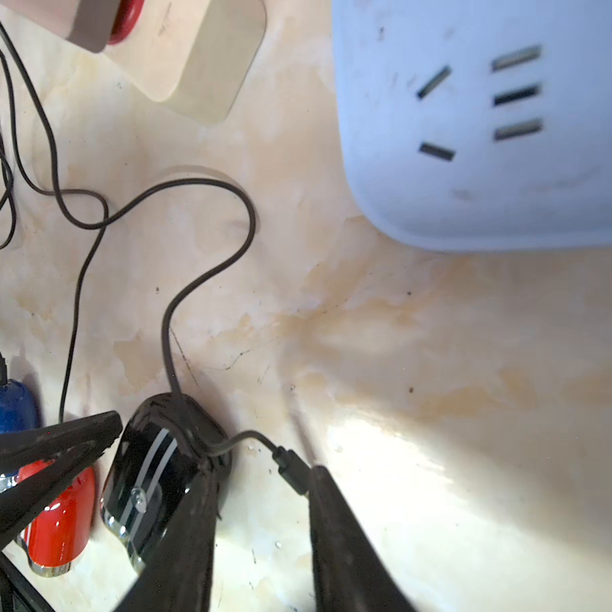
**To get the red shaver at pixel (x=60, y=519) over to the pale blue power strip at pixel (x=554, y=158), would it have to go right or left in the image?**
Right

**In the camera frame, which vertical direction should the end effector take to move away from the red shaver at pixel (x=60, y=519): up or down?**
Up

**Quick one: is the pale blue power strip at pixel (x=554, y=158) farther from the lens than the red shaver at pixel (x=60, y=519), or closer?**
Closer

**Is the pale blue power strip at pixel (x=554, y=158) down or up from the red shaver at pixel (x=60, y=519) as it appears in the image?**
Up

